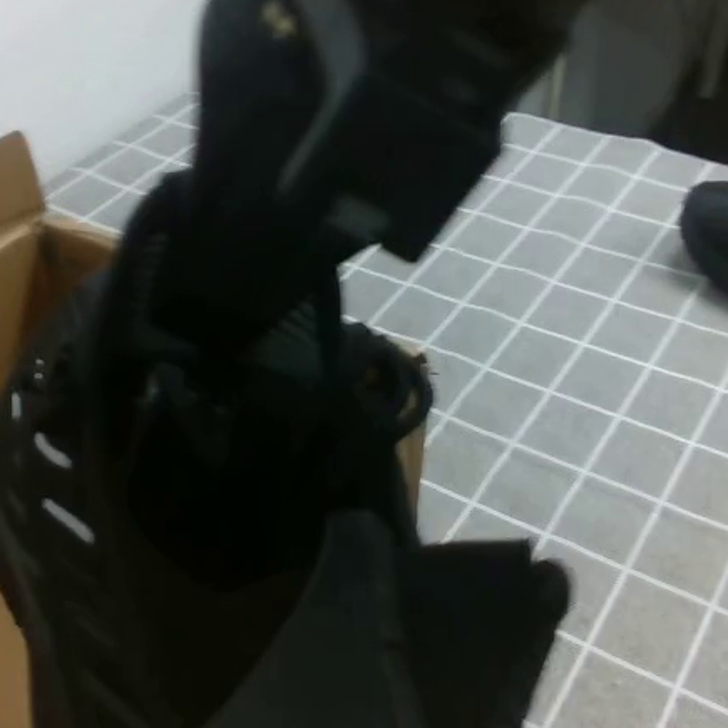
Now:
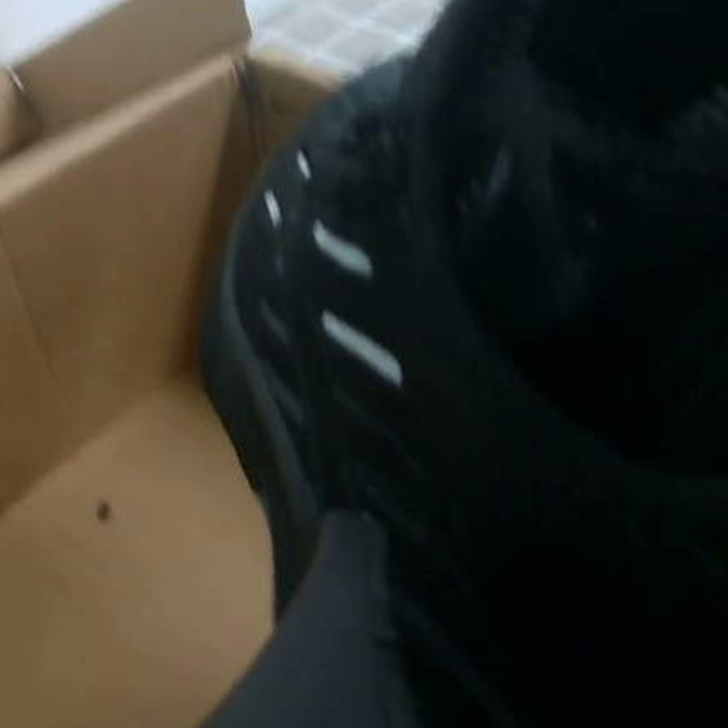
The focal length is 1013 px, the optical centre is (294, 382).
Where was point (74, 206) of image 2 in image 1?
out of view
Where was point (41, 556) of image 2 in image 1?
out of view
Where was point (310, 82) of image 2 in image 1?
[95, 245]
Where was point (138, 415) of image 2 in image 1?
out of view
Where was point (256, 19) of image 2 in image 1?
[75, 162]
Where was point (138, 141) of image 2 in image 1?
out of view
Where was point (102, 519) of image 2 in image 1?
out of view
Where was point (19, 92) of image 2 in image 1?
out of view
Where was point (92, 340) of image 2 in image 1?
out of view
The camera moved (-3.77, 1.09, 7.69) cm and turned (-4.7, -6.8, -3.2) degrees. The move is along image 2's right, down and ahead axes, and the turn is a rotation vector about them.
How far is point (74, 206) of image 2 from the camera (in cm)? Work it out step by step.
Same point in image 1: out of view, so can't triangulate
Estimated depth ≈ 36.4 cm
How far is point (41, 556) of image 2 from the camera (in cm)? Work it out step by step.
Same point in image 1: out of view, so can't triangulate
Estimated depth ≈ 38.9 cm
